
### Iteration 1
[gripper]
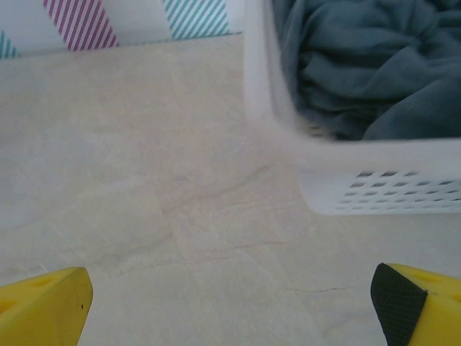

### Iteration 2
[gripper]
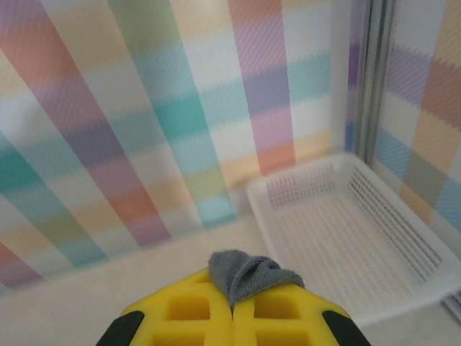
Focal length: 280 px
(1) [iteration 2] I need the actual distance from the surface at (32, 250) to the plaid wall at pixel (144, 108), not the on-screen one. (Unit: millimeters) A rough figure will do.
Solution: Straight line: 456mm.
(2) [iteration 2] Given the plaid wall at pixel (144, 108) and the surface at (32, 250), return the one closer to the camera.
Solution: The plaid wall at pixel (144, 108) is closer to the camera.

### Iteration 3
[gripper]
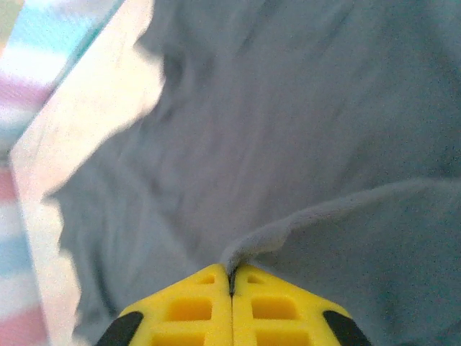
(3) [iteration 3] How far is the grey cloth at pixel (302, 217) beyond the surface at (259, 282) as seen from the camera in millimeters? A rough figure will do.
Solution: The grey cloth at pixel (302, 217) sits 144mm further back.

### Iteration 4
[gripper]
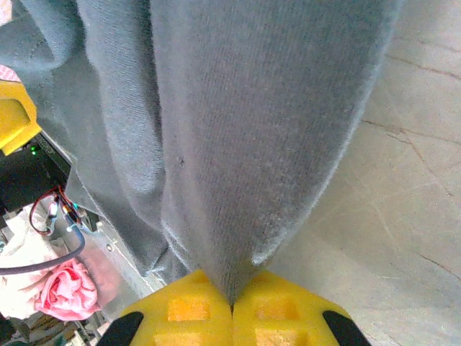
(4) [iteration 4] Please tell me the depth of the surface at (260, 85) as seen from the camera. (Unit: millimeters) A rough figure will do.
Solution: Maybe 69mm.
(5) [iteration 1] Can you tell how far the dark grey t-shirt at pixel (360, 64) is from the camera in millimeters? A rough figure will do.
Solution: Somewhere near 202mm.
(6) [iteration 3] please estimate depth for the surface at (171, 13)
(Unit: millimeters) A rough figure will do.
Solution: Somewhere near 295mm.
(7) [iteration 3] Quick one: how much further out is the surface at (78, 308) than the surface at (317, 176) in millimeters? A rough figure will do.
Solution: Something like 286mm.
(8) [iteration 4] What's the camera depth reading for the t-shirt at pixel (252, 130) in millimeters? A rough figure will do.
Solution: The camera is 73mm from the t-shirt at pixel (252, 130).
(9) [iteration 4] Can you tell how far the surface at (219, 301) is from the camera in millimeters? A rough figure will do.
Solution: It's 69mm away.
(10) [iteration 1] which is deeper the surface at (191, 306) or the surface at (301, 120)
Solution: It's the surface at (301, 120).
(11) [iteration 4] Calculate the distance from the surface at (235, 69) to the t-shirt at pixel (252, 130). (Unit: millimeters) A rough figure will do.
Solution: About 15mm apart.
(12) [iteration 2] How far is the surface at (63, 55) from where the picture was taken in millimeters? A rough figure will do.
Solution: About 442mm.
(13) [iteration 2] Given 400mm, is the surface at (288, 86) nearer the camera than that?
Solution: nope
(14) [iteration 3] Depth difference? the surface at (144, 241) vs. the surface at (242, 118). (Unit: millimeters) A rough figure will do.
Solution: Estimated 111mm.
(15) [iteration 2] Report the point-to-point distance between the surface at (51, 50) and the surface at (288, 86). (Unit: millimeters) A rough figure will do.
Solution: Looks like 411mm.
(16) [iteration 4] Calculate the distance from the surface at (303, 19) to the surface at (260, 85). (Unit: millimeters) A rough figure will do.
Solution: It's about 16mm.
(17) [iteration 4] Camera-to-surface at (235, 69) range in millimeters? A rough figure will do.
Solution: Around 69mm.
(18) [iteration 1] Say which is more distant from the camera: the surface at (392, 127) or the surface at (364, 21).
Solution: The surface at (364, 21) is the farther one.
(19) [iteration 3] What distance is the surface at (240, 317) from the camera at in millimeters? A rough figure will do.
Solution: Somewhere near 62mm.
